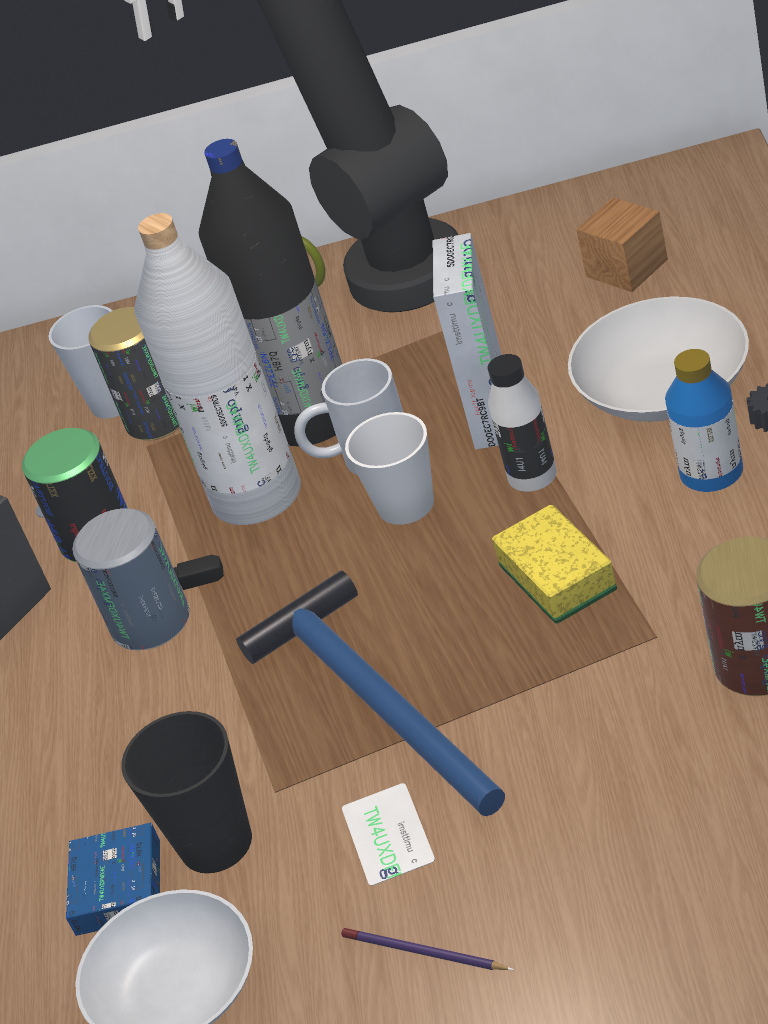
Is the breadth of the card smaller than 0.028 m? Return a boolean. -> False
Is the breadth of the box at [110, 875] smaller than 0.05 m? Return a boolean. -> False
